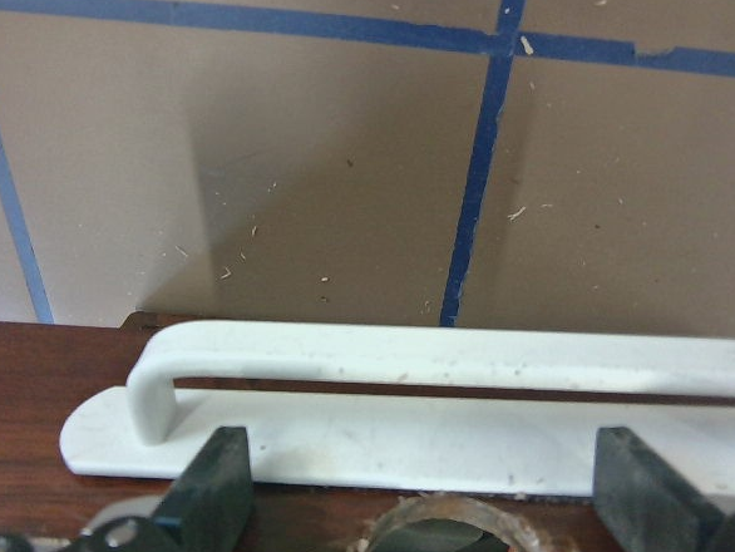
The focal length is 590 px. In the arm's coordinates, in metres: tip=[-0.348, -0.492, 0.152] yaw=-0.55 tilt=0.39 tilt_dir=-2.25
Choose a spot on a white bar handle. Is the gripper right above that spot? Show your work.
White bar handle: pixel (442, 359)
Where the gripper would land: (421, 185)
Error right in the image ~ 0.006 m
Error up in the image ~ 0.023 m (measured parallel to the ground, though from here the point appears below the landing spot)
Image right, in the arm's axes = (cos(yaw), sin(yaw)) = (cos(-0.55), sin(-0.55)) = (0.853, -0.523)
Image up, in the arm's axes = (-sin(yaw), cos(yaw)) = (0.523, 0.853)
Move = error right * image right + error up * image up = 0.006 * (0.853, -0.523) + 0.023 * (0.523, 0.853) = (0.017, 0.016) m
Target = tip + move = (-0.348, -0.492) + (0.017, 0.016) = (-0.331, -0.476) m
Length of the move = sqrt(0.017**2 + 0.016**2) = 0.023 m
Lined up (within 0.02 m)? 0.023 >= 0.02, so no
